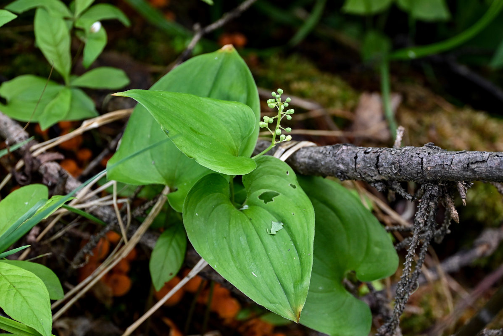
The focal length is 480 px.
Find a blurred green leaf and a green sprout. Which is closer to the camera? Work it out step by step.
Blurred green leaf: at (53, 40), depth ≈ 21.7 cm
Green sprout: at (278, 119), depth ≈ 16.3 cm
Comparison: 16.3 < 21.7
Closer: green sprout
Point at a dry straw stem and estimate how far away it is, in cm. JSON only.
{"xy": [120, 252], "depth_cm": 19.1}
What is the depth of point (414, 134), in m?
0.31
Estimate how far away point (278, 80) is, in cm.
31.3
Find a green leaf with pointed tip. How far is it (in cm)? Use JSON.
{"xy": [251, 236], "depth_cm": 15.3}
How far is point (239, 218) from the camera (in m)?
0.16
